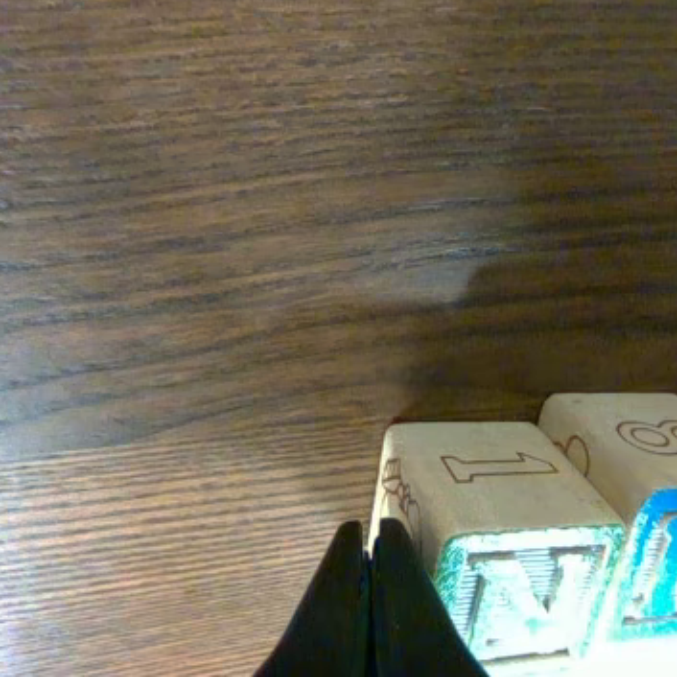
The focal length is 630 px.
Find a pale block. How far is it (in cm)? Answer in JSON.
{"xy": [514, 526], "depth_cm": 8.8}
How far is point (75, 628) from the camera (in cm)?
11.3
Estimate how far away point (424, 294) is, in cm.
10.4
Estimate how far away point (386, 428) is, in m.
0.112
